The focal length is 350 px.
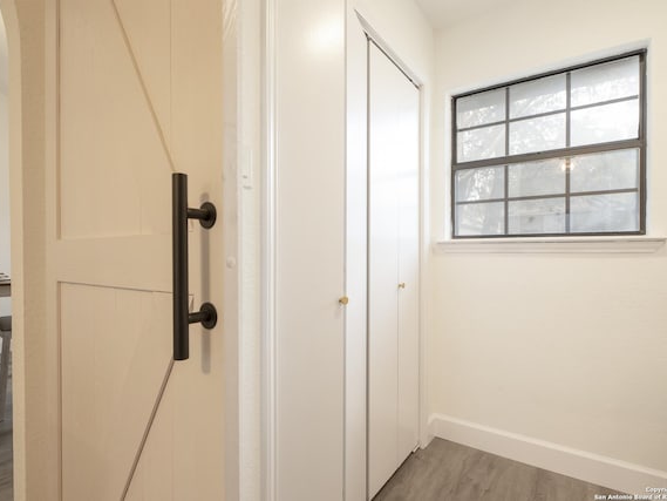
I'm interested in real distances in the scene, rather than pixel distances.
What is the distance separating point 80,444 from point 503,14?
285 cm

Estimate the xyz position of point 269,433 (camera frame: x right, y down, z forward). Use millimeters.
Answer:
(-175, 491, 922)

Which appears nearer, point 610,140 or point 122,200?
point 122,200

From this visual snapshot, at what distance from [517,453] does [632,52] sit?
225 centimetres

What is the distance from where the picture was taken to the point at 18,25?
1052 mm

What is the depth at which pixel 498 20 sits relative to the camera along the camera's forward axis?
2.12 m

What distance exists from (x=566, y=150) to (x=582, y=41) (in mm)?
565

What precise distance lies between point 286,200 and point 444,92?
1783 mm

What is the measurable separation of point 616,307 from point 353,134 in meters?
1.62

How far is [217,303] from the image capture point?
0.61 m

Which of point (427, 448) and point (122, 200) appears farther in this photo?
point (427, 448)

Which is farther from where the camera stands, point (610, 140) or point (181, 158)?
point (610, 140)

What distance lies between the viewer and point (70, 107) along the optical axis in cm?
99

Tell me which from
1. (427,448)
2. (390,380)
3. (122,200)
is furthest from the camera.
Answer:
(427,448)

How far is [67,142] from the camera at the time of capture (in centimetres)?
102

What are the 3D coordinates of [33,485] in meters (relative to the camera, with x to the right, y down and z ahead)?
(-1.01, 0.78, 1.12)

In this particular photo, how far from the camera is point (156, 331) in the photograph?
728 mm

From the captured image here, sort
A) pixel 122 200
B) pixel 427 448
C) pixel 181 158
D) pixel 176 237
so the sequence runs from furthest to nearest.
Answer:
pixel 427 448 → pixel 122 200 → pixel 181 158 → pixel 176 237

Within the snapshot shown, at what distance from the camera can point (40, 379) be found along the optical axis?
1.12 metres

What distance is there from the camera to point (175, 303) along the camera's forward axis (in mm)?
556

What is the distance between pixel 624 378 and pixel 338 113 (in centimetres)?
193

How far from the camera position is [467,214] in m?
2.34

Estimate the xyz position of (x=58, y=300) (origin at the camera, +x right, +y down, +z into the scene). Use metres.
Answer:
(-0.86, 0.16, 1.05)
